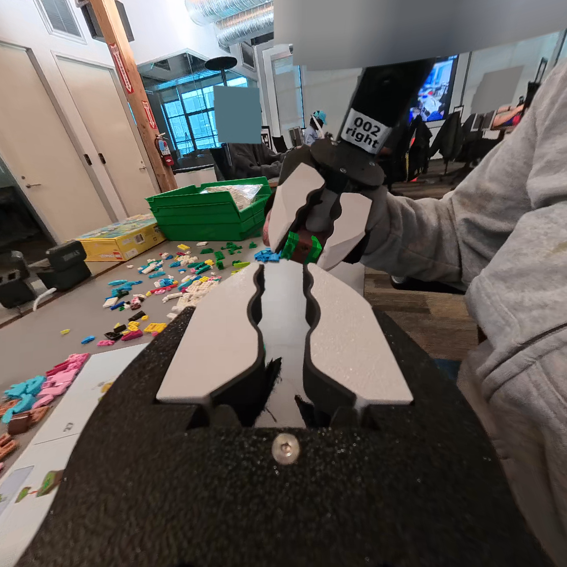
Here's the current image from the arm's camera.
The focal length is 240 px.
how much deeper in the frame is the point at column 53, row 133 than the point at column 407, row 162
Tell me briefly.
The point at column 53, row 133 is farther by 44.2 centimetres.
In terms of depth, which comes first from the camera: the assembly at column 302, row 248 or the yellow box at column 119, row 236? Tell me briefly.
The assembly is nearer.
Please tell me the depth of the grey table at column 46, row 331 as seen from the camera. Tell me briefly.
The depth is 37.5 centimetres.
